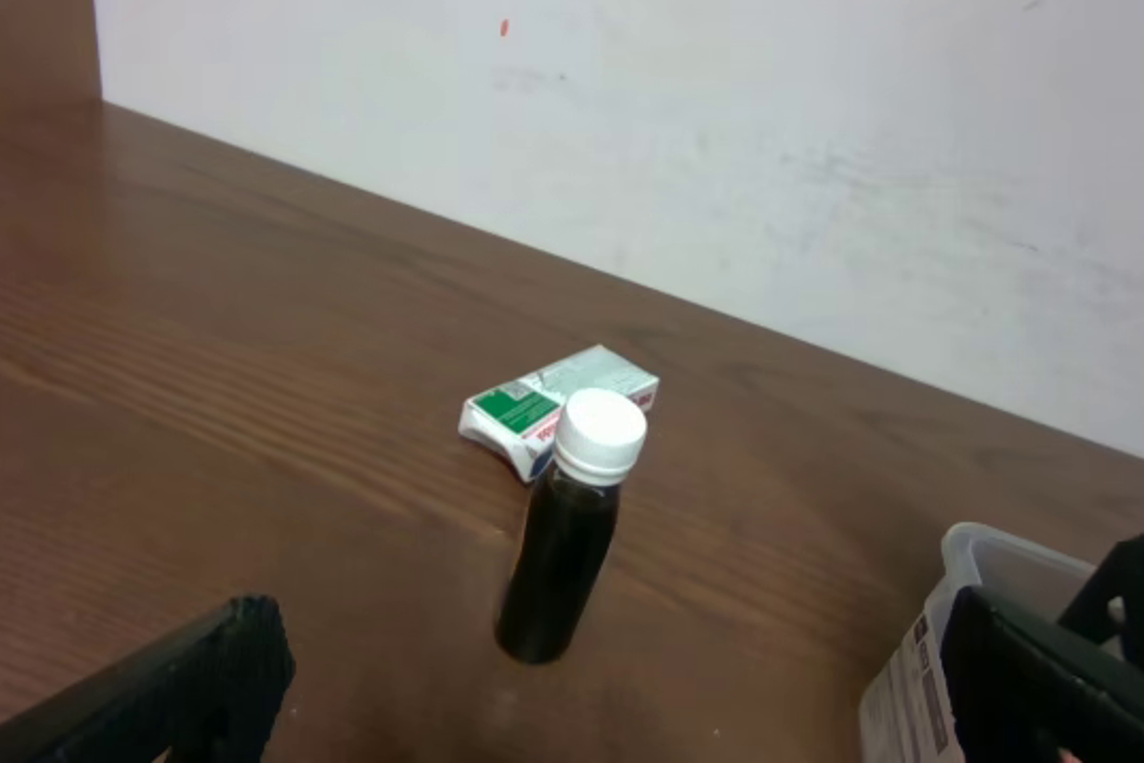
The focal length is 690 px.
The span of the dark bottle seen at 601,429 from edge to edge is 3.1 cm.
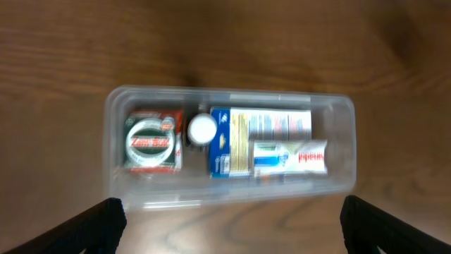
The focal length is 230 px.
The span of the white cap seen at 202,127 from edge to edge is 3.4 cm.
